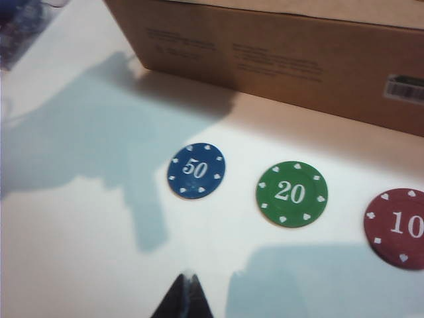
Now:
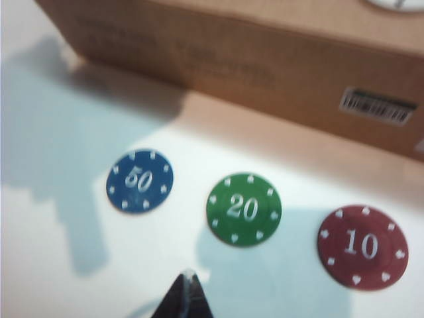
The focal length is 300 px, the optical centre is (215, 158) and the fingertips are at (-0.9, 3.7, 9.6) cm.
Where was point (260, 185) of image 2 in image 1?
[307, 172]
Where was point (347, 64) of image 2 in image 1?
[389, 51]
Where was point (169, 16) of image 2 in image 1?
[229, 19]
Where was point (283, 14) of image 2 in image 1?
[331, 8]
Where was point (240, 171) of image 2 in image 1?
[288, 160]
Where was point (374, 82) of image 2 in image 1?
[415, 67]
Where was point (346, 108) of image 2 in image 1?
[389, 96]
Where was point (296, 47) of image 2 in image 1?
[342, 37]
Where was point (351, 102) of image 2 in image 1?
[394, 89]
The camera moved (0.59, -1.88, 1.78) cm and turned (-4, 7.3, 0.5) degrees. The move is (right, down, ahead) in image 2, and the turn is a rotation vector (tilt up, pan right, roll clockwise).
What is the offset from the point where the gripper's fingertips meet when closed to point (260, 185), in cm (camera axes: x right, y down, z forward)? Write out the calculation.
In image 1: (307, 172)
Lens distortion: small
With the camera's turn undone = (307, 172) rotated by (4, -7.3, -0.5) degrees = (267, 150)
Shift in y = 150 - 185 = -35 px
Pixels from centre = 150 - 158 = -8 px
Depth = (focal length * move down - pixels from centre * move ahead) / shift = (300 * (-1.88) - (-8) * 1.78) / (-35) = (-564 - (-14.24)) / (-35) = -549.76 / (-35) = 15.7 cm
Right of the camera = (x - centre x) * depth / focal length = (260 - 215) * 15.7 / 300 = 2.4 cm
Down from the camera = (y - centre y) * depth / focal length = (185 - 158) * 15.7 / 300 = 1.4 cm
Offset = (right, down, depth) - fingertips = (2.4, 1.4, 15.7) - (-0.9, 3.7, 9.6) = (3.3, -2.3, 6.1) cm
Would closing now pinch that exact spot? no
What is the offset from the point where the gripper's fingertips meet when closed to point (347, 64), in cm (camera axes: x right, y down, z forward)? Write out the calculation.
In image 1: (389, 51)
Lens distortion: small
With the camera's turn undone = (389, 51) rotated by (4, -7.3, -0.5) degrees = (344, 33)
Shift in y = 33 - 64 = -31 px
Pixels from centre = 33 - 158 = -125 px
Depth = (focal length * move down - pixels from centre * move ahead) / shift = (300 * (-1.88) - (-125) * 1.78) / (-31) = (-564 - (-222.5)) / (-31) = -341.5 / (-31) = 11.0 cm
Right of the camera = (x - centre x) * depth / focal length = (347 - 215) * 11.0 / 300 = 4.8 cm
Down from the camera = (y - centre y) * depth / focal length = (64 - 158) * 11.0 / 300 = -3.4 cm
Offset = (right, down, depth) - fingertips = (4.8, -3.4, 11.0) - (-0.9, 3.7, 9.6) = (5.7, -7.1, 1.4) cm
Would closing now pinch that exact spot? no
